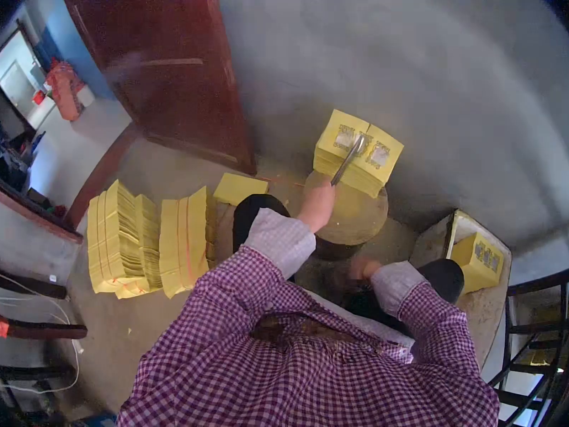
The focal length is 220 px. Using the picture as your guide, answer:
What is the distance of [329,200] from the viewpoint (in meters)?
0.461

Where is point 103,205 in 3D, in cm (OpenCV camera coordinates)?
(-79.0, -3.5, 71.3)

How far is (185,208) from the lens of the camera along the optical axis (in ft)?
2.714

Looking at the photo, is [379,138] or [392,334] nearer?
[392,334]

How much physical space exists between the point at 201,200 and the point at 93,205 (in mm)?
554

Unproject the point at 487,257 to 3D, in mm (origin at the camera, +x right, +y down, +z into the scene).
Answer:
(790, 172, 564)

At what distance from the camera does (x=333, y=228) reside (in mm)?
595

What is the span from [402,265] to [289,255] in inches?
10.04

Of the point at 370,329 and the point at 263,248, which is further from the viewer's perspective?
the point at 370,329

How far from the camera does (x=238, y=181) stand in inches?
38.16

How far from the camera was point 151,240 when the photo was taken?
33.63 inches

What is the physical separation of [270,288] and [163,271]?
0.603 meters

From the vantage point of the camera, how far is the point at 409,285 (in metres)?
0.371

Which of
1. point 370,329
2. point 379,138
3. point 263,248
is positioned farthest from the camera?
point 379,138

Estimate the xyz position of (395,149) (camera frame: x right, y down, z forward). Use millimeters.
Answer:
(301, -173, 521)

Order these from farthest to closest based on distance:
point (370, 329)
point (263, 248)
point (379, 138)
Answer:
1. point (379, 138)
2. point (370, 329)
3. point (263, 248)

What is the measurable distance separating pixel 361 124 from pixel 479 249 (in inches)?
25.03

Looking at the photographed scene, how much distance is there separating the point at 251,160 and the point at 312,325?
71.4cm

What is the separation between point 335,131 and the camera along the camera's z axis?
55.2 centimetres

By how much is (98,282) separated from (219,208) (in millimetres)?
645

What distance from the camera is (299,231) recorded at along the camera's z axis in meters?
0.391

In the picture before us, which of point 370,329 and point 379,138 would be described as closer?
point 370,329

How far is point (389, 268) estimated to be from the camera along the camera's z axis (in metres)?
0.420
